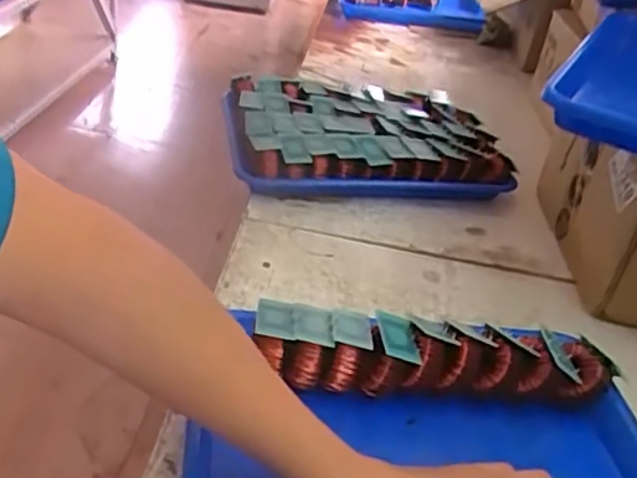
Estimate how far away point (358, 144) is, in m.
0.822
